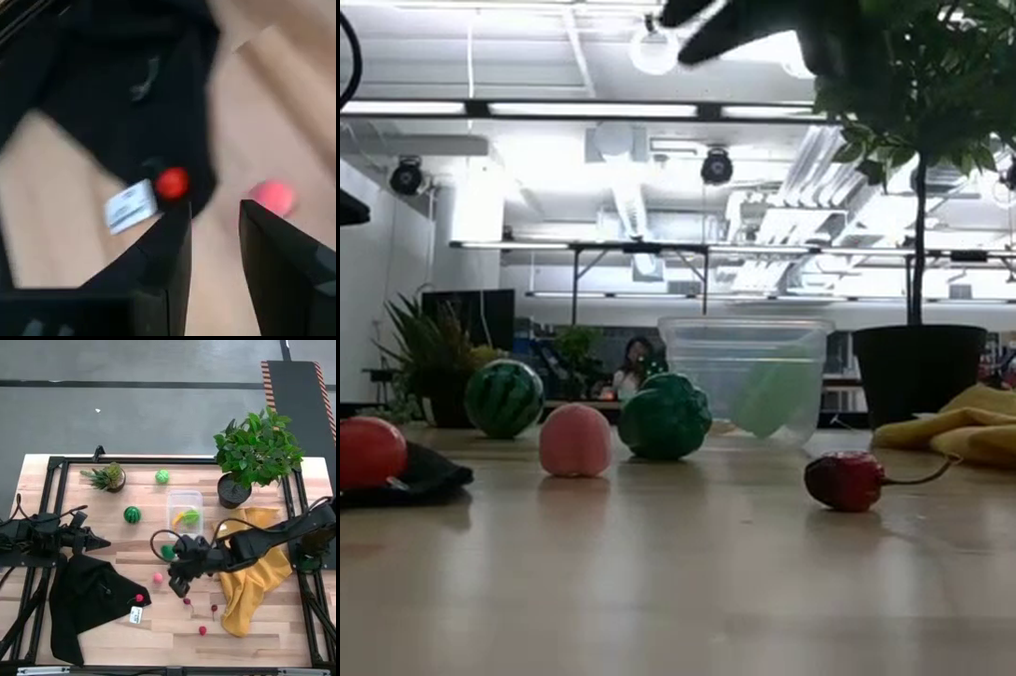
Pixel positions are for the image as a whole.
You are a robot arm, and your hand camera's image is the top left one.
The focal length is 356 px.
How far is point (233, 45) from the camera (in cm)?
35.4
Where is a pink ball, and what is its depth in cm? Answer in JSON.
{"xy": [273, 194], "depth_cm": 26.8}
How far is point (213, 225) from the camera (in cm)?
30.6
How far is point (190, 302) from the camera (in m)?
0.293
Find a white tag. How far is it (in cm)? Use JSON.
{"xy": [127, 207], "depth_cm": 34.0}
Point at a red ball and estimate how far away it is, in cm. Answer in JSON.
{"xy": [172, 182], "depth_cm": 31.1}
